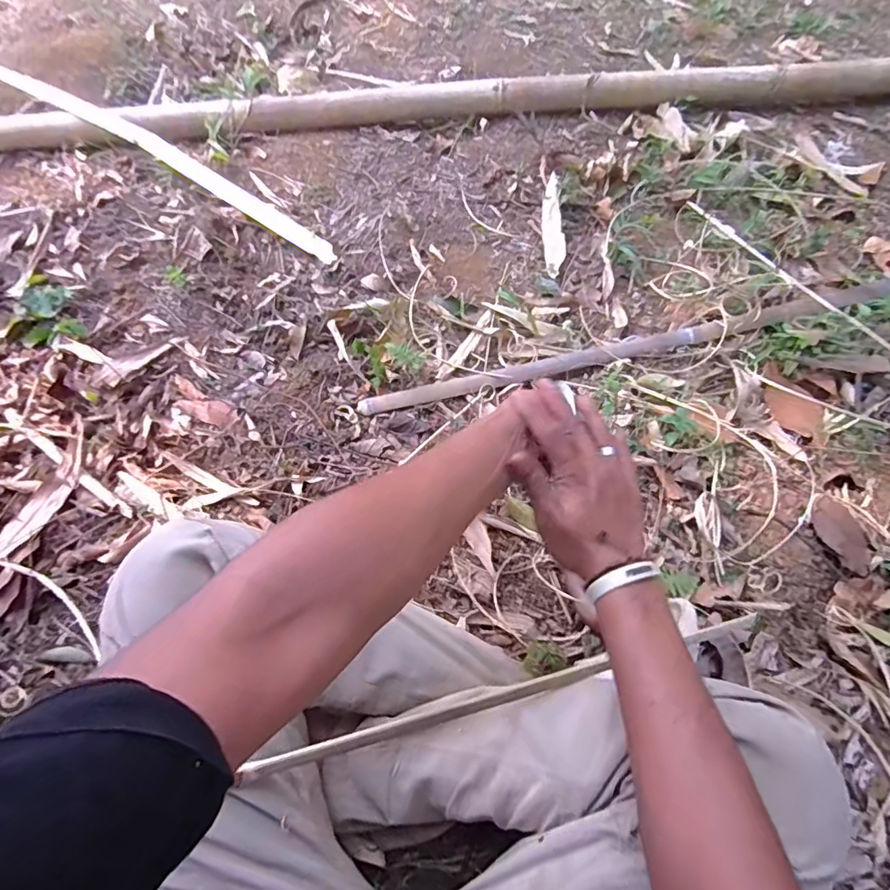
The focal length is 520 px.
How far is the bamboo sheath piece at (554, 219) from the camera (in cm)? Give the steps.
Edges: (547, 181), (558, 275)
True size ≈ 17.2 cm
Size in pixels = √((558 - 547)² + (275 - 181)²) = 95 px
Distance from the camera = focal length · true size / size in pixels = 520 · 17.2 / 95 = 94.1 cm
